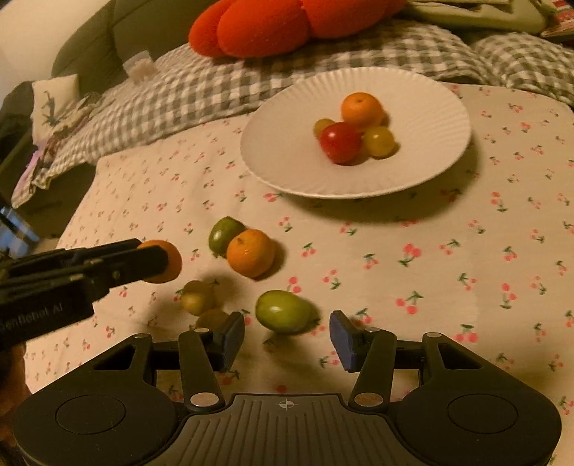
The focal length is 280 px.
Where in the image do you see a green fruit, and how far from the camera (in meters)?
[283, 310], 0.166 meters

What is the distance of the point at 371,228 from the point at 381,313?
0.065 metres

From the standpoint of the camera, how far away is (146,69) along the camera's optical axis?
0.536 meters

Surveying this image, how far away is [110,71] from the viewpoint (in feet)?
2.779

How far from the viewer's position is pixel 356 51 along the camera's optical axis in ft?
1.008

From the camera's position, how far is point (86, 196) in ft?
1.434

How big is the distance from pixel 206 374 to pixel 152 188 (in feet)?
1.106

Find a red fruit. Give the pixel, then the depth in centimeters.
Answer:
(339, 141), 22.7 centimeters

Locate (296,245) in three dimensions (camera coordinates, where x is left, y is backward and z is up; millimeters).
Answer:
(-8, -216, -10)

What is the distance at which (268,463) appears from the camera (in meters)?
0.037

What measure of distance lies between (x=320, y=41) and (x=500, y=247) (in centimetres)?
35.1

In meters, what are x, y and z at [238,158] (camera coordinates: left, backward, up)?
(0.055, -0.311, 0.086)

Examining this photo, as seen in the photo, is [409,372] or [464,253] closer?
[409,372]

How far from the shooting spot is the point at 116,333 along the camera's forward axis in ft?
0.739

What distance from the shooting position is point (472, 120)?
0.232 metres

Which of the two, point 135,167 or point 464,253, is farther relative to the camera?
point 135,167

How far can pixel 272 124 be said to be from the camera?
27.9 cm

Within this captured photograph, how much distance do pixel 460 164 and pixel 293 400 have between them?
9.37 inches

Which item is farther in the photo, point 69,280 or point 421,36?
point 421,36
